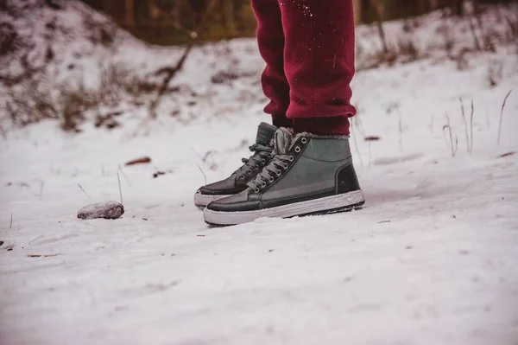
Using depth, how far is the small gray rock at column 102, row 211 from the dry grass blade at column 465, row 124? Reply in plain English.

About 86 cm.

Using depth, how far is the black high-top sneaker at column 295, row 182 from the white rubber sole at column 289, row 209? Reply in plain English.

About 5 cm.

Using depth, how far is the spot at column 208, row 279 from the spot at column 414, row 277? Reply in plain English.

About 29 cm.

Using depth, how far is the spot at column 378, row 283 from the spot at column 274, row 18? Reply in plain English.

About 65 cm.

